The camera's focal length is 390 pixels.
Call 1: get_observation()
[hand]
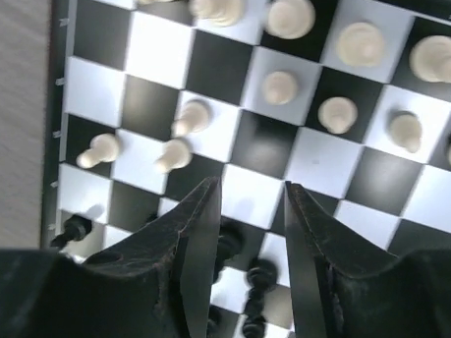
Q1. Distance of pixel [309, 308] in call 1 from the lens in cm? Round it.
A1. 8 cm

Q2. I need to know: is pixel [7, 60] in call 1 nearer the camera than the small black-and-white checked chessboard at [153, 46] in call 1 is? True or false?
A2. false

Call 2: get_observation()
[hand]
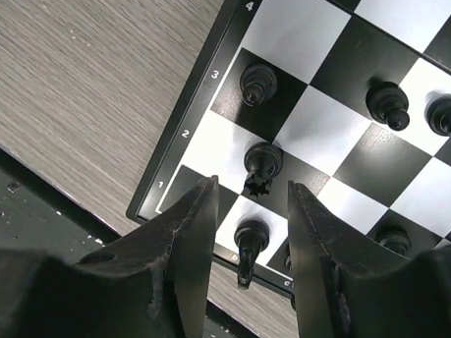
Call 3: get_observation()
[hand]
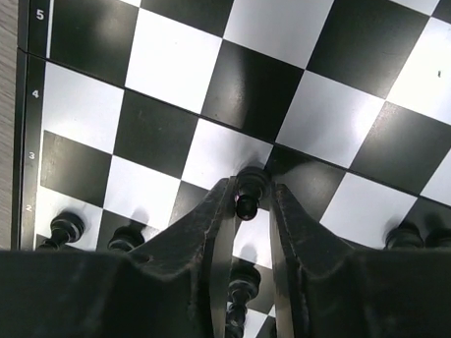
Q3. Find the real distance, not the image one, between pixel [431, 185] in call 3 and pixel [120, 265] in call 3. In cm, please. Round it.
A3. 14 cm

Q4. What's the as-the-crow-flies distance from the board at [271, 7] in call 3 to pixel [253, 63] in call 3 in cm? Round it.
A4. 2 cm

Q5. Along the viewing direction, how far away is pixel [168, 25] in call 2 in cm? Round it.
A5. 17 cm

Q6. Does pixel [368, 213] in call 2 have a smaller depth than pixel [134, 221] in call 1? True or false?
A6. true

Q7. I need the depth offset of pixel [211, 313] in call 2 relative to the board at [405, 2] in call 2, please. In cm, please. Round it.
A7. 12 cm

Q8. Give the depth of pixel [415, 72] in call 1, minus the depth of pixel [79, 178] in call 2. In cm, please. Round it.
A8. -6 cm

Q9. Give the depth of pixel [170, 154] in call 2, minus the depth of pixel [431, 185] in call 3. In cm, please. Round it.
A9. 4 cm

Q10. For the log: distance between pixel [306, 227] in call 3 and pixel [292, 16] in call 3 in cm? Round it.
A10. 7 cm

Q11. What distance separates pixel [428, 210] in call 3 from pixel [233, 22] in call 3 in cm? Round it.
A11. 11 cm

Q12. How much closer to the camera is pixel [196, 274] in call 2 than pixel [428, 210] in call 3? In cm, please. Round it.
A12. 5 cm

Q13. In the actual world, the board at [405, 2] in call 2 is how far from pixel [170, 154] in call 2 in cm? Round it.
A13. 12 cm

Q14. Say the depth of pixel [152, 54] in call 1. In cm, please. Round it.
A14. 19 cm

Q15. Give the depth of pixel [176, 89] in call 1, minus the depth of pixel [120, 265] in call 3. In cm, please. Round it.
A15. 16 cm

